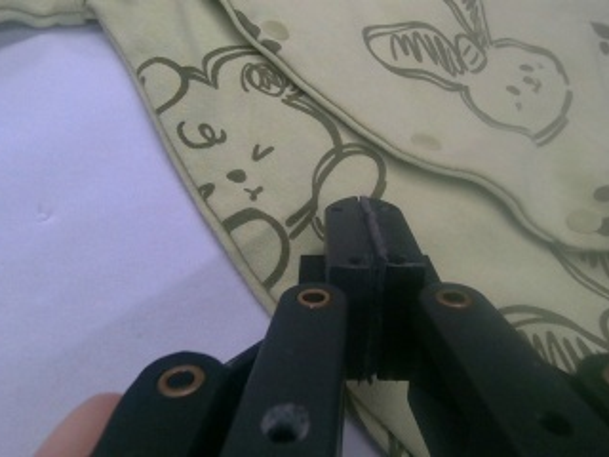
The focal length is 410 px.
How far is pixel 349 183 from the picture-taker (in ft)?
0.390

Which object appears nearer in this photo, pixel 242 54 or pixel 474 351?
pixel 474 351

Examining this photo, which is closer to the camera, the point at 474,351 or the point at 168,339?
the point at 474,351

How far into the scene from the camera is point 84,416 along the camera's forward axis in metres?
0.079

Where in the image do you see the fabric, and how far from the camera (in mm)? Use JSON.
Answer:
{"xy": [486, 115], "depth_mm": 148}

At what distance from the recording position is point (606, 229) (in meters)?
0.130

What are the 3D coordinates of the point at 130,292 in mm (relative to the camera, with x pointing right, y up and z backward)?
(-39, -14, -94)

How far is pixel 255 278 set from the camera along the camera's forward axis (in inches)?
3.94

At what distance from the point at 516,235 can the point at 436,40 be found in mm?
88

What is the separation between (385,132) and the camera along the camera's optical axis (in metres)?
0.131

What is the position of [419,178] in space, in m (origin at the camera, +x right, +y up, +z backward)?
(0.035, 0.015, -0.126)

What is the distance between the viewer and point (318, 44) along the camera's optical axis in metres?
0.145

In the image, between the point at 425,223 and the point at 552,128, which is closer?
the point at 425,223

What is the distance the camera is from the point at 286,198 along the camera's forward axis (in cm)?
11.2

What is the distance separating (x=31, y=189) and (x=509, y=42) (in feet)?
0.612

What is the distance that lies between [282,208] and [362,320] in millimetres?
43

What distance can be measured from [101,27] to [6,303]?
0.088 m

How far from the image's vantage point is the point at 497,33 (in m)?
0.178
